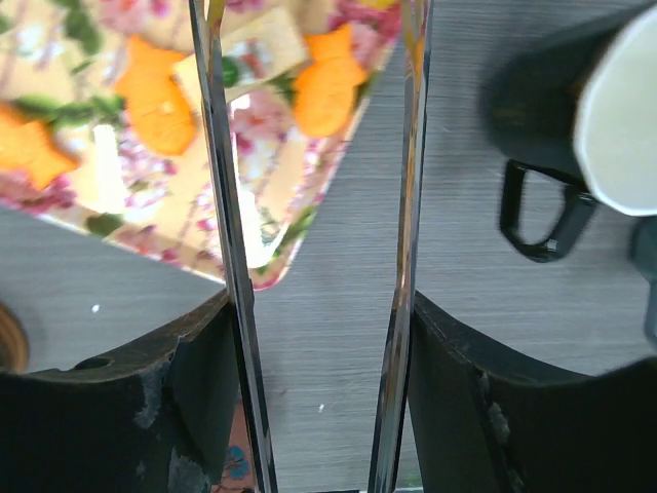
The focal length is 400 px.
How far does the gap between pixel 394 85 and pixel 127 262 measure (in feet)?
0.68

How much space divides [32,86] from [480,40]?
26.1 centimetres

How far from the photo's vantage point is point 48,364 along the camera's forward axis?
287mm

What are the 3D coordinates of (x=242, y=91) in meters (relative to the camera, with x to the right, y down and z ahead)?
(-0.045, -0.079, 0.206)

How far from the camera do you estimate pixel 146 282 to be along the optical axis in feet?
0.90

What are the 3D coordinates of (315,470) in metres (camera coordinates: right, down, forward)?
(-0.013, 0.197, 0.350)

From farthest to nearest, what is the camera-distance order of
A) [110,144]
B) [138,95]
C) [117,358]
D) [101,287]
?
1. [101,287]
2. [110,144]
3. [138,95]
4. [117,358]

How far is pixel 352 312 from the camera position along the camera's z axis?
0.978 ft

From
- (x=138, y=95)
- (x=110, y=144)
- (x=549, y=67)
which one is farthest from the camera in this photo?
(x=110, y=144)

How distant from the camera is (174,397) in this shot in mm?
78

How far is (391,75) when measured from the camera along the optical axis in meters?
0.24

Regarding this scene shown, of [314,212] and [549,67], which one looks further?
[314,212]

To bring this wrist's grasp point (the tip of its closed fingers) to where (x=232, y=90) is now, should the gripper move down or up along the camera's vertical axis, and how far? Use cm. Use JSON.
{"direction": "up", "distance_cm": 9.7}

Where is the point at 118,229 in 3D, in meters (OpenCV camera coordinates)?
(-0.132, -0.010, 0.250)

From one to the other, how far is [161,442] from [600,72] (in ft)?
0.59

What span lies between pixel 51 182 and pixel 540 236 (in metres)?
0.33

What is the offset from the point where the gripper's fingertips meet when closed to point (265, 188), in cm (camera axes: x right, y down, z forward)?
(-3.8, -5.5, 10.7)

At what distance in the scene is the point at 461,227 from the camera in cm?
28.4

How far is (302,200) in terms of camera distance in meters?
0.26

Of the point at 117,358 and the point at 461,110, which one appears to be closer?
the point at 117,358

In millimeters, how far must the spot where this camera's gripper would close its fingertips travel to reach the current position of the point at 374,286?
148

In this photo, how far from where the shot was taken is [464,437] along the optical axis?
76 millimetres

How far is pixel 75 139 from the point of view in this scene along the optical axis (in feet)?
0.77

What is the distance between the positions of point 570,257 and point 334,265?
0.18 m

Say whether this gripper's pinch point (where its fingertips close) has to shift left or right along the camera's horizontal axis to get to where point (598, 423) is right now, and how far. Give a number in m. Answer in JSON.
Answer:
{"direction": "right", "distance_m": 0.032}

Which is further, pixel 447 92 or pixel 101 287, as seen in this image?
pixel 101 287

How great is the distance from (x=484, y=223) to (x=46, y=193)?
0.28 m
